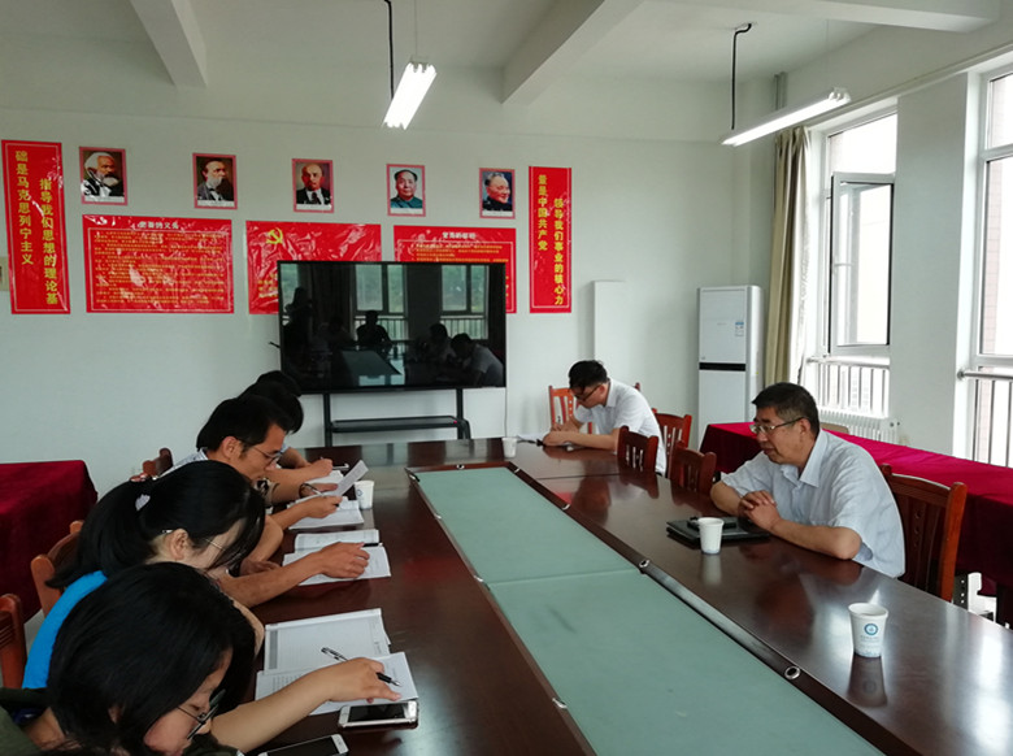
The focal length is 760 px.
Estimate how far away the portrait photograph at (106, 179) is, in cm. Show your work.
Endpoints: (103, 148), (103, 204)
True span ≈ 39.9 cm
Apparent span = 204 - 148 = 56 px
Depth = focal length × true span / apparent span = 760 × 39.9 / 56 = 541.5 cm
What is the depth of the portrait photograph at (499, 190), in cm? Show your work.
Endpoints: (496, 168), (496, 218)
True span ≈ 39.0 cm
Apparent span = 218 - 168 = 50 px
Depth = focal length × true span / apparent span = 760 × 39.0 / 50 = 592.8 cm
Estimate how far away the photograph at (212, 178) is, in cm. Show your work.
Endpoints: (213, 154), (213, 208)
True span ≈ 38.9 cm
Apparent span = 208 - 154 = 54 px
Depth = focal length × true span / apparent span = 760 × 38.9 / 54 = 547.5 cm
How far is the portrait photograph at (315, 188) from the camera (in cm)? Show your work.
Endpoints: (312, 159), (312, 211)
True span ≈ 38.7 cm
Apparent span = 211 - 159 = 52 px
Depth = focal length × true span / apparent span = 760 × 38.7 / 52 = 565.6 cm
